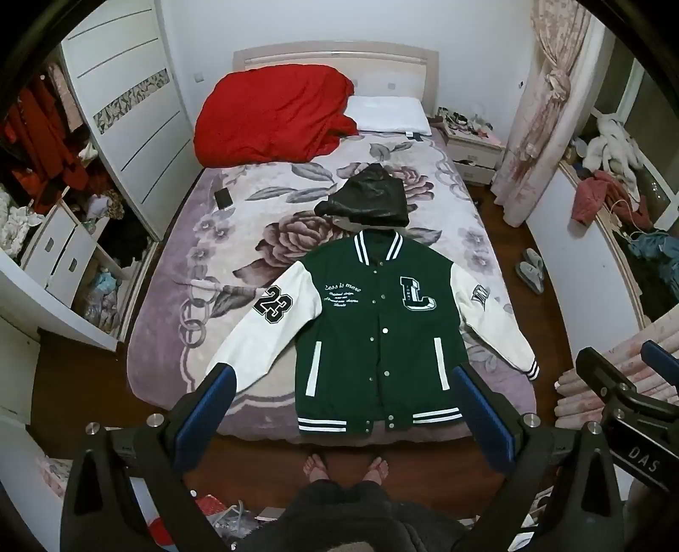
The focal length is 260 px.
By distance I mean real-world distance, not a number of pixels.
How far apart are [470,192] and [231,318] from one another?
1904 mm

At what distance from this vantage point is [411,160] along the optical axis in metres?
1.22

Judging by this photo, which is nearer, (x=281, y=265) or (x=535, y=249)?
(x=281, y=265)

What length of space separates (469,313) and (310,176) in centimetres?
88.8

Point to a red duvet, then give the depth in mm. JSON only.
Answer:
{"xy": [271, 114], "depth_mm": 1085}

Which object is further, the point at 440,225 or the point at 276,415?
the point at 440,225

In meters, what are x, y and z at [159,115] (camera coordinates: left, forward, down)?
(1.254, 1.166, -1.202)

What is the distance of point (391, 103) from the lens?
1.35 metres

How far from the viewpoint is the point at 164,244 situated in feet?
5.09

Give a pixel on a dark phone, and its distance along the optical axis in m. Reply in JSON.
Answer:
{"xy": [223, 199], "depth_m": 1.064}

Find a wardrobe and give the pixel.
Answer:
(128, 106)

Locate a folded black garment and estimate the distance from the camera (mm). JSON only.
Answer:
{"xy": [365, 199], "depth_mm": 869}

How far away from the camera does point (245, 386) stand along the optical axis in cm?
67.0

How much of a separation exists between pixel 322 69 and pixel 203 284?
1.38 metres

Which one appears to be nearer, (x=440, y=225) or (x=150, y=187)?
(x=440, y=225)

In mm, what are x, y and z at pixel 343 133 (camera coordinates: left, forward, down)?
(-17, 1275, -867)

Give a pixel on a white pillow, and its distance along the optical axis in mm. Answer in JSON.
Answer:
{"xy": [385, 112], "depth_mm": 1323}

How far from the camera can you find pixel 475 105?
1426 millimetres

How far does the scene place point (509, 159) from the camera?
1.44 meters

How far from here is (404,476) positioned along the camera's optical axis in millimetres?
882

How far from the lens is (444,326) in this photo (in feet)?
2.41

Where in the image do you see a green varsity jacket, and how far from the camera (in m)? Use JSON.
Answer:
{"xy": [377, 322], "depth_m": 0.750}

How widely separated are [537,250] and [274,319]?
72.01 inches
